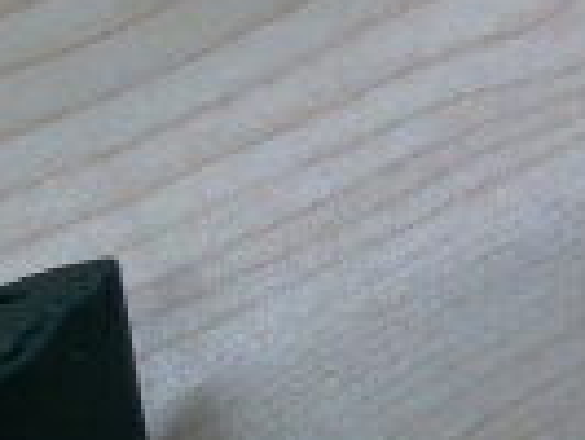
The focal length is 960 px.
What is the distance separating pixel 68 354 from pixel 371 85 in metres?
0.056

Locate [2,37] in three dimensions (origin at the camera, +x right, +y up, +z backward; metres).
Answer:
(-0.035, 0.022, -0.133)

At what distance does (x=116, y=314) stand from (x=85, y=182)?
35 mm

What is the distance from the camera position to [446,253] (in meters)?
0.107

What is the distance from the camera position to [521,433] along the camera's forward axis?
0.095 meters

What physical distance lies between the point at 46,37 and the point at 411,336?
6.2 centimetres

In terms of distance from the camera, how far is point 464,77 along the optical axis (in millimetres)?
119

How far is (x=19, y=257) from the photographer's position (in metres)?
0.117

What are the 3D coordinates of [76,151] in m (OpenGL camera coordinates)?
(-0.024, 0.008, -0.123)

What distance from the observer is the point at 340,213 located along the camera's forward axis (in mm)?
112

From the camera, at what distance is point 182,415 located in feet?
0.340

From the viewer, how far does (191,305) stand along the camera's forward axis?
11.0 cm

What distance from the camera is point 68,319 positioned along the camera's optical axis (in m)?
0.081

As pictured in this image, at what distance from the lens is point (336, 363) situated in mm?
103

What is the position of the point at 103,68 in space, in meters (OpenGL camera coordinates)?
(-0.022, 0.018, -0.128)
